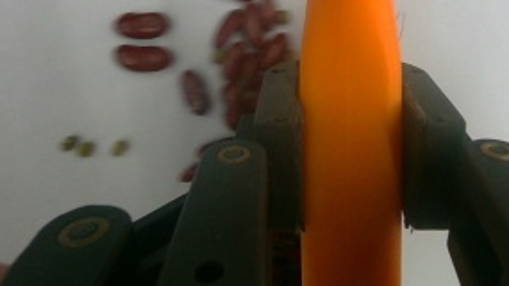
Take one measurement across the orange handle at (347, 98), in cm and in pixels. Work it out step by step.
Actual size ≈ 2.0 cm
Edge pixels: (300, 98), (400, 98)
Size in the image = 400 − 300 = 100 px
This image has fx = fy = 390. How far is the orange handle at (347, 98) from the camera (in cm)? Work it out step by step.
Depth = focal length × actual size / size in the image = 390 × 2.0 / 100 = 7.8 cm
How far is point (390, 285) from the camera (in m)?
0.080
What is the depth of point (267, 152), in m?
0.072
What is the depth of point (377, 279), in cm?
7.8
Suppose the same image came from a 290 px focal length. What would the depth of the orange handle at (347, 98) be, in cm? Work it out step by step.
Depth = focal length × actual size / size in the image = 290 × 2.0 / 100 = 5.8 cm
